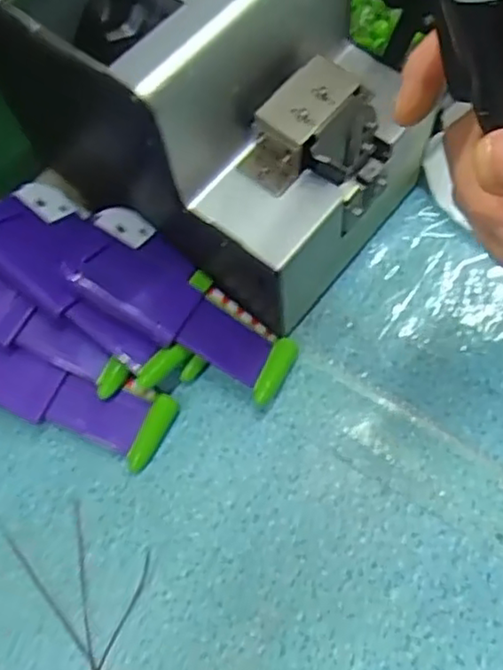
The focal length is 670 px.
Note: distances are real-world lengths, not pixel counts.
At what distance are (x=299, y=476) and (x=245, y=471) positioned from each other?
0.085 ft

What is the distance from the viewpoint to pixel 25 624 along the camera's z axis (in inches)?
12.20

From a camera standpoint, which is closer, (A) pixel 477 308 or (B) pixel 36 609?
(B) pixel 36 609

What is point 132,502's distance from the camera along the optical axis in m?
0.326

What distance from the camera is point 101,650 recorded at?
30.4 centimetres

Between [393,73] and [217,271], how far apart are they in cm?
13.0

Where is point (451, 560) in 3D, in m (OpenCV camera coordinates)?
(0.090, 0.101, 0.305)

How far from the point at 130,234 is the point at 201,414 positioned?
0.318ft

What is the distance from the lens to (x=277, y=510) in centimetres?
31.9

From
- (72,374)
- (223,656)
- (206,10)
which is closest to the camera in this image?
(206,10)

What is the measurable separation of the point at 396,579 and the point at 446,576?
0.072 ft

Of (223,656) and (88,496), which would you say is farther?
(88,496)

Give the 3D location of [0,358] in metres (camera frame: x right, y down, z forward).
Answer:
(-0.122, 0.011, 0.333)

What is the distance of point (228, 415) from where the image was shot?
1.111ft

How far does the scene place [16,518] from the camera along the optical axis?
328mm

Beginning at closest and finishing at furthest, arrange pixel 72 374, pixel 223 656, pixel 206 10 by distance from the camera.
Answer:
pixel 206 10 < pixel 223 656 < pixel 72 374

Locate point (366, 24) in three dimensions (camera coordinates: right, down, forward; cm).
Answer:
(6.4, -17.3, 35.7)

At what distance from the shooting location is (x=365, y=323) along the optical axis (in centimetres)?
35.2

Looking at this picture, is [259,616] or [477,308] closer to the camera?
[259,616]

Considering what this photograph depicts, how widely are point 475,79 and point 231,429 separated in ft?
0.672

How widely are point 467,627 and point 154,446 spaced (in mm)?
162

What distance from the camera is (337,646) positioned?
0.296 m

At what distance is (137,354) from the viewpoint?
32.3cm
